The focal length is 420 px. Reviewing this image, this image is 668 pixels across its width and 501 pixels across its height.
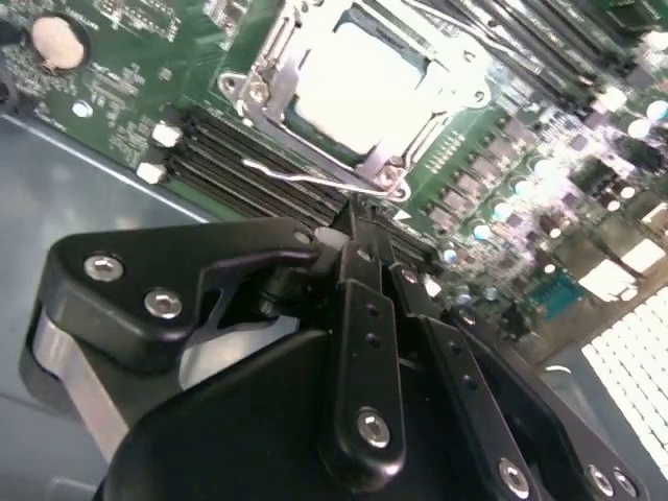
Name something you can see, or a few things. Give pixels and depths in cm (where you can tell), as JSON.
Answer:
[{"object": "thin wire locking lever", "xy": [304, 177]}, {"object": "silvery cpu cover", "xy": [269, 78], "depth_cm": 17.3}]

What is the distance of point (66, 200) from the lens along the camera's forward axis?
0.655 feet

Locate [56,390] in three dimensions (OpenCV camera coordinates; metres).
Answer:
(-0.051, 0.026, 0.076)

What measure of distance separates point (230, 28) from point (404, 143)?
8.8 cm

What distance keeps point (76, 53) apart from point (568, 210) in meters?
0.24

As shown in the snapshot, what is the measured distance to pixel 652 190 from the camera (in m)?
0.20

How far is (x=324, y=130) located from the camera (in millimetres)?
183

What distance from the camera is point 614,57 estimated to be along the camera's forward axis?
16.7 cm

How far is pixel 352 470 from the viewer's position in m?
0.06

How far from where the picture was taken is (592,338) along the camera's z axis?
0.683 feet

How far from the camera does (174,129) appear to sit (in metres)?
0.18

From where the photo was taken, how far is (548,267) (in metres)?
0.21

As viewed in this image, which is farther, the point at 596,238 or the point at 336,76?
the point at 596,238

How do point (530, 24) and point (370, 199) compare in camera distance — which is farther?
point (370, 199)

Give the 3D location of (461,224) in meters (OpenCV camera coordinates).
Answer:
(0.067, -0.012, 0.214)

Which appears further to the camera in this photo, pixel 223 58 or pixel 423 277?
pixel 423 277

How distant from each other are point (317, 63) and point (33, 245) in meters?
0.18

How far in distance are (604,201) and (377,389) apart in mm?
183
